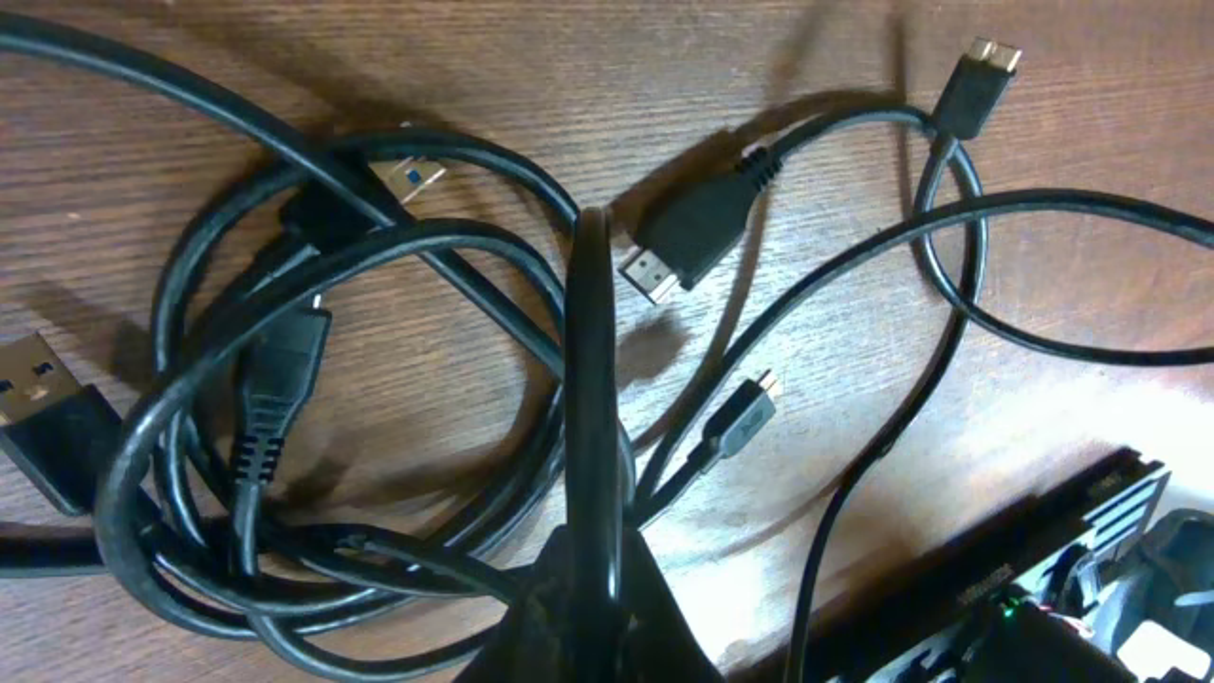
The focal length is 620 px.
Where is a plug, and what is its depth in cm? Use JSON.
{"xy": [689, 236], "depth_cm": 16.3}
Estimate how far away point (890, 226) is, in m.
0.21
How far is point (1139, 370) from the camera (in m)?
0.38
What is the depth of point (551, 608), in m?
0.07
